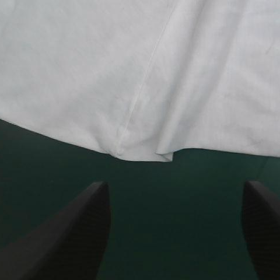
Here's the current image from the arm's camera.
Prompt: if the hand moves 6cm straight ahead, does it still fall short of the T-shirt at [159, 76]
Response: Yes

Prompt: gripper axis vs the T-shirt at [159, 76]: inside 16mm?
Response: No

